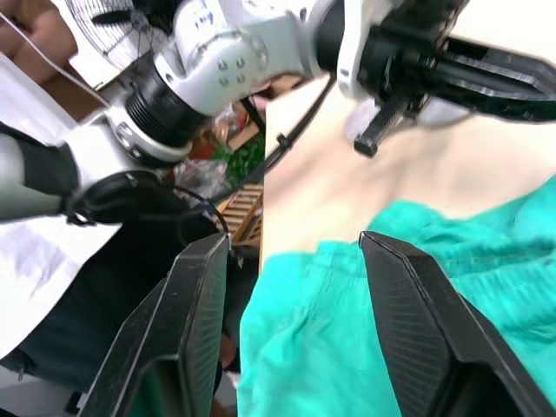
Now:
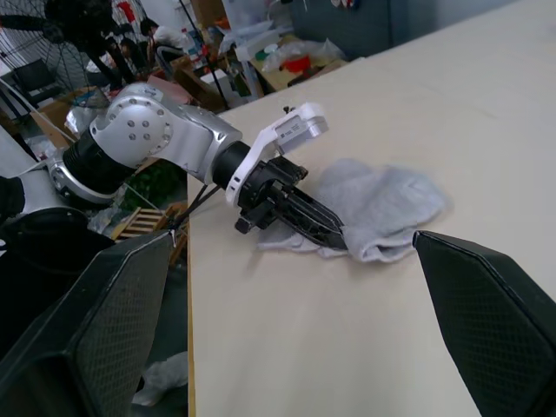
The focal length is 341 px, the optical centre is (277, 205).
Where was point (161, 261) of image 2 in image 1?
on the gripper
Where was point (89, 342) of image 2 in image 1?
on the gripper
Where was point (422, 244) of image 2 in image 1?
on the gripper
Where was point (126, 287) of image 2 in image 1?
on the gripper
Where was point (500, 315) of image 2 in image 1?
on the gripper
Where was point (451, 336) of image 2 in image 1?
on the gripper
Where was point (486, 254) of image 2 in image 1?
on the gripper
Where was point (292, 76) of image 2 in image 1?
hidden
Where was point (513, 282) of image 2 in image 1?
on the gripper
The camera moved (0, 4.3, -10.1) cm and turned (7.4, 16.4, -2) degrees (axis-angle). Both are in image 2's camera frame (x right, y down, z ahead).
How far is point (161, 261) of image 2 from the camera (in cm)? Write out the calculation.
Match in image 1: it moves with the camera, so can't triangulate
Depth: about 9.3 cm
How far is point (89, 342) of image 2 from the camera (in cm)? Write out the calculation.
Match in image 1: it moves with the camera, so can't triangulate
Depth: about 5.6 cm
